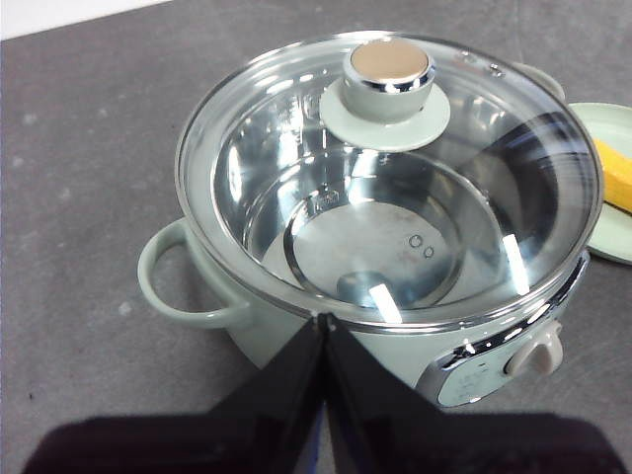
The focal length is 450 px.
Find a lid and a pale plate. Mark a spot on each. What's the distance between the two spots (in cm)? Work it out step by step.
Lid: pixel (418, 190), depth ≈ 36.1 cm
Pale plate: pixel (606, 122), depth ≈ 46.7 cm
Gap in the image plane ≈ 23.2 cm
Depth gap = 46.7 − 36.1 = 10.6 cm
Straight-line distance = √(gap in the image plane² + depth gap²) = √(23.2² + 10.6²) = 25.5 cm
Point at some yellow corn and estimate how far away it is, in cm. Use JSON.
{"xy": [615, 163], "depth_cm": 39.2}
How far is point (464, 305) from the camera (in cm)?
20.7
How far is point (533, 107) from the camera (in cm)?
28.3
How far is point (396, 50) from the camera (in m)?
0.225
